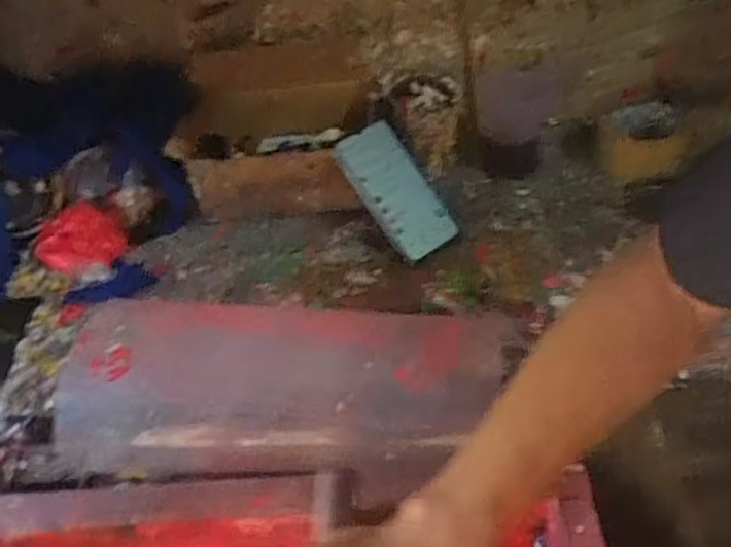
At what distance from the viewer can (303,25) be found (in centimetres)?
78.1

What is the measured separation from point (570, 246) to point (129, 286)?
0.47 meters

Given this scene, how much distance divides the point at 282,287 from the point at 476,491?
39.1 cm

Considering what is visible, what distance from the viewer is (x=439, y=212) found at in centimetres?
73.7

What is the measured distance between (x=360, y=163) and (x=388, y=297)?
14.6cm

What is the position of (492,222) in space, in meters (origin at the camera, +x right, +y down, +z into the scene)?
(0.143, -0.057, 0.753)

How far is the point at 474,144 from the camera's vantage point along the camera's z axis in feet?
2.73

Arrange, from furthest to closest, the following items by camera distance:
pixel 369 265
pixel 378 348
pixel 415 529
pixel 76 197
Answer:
pixel 76 197, pixel 369 265, pixel 378 348, pixel 415 529

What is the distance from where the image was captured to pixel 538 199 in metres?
0.78

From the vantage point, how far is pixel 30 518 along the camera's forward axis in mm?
497

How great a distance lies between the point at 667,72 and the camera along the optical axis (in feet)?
2.80

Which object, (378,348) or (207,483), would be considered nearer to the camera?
(207,483)

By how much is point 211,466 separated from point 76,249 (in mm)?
346

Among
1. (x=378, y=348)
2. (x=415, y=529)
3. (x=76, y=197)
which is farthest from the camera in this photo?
(x=76, y=197)

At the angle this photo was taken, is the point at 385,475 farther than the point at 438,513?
Yes

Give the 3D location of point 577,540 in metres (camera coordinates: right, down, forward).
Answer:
(0.143, 0.181, 0.452)

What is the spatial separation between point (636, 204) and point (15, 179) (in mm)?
714

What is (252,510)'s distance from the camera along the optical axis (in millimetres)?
488

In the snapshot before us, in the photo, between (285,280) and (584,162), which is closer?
(285,280)

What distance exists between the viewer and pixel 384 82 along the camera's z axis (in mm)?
841

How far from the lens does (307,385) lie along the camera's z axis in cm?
60.6

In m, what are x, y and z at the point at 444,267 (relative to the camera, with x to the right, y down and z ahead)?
(0.083, -0.006, 0.706)

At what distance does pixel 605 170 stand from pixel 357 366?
0.40 meters
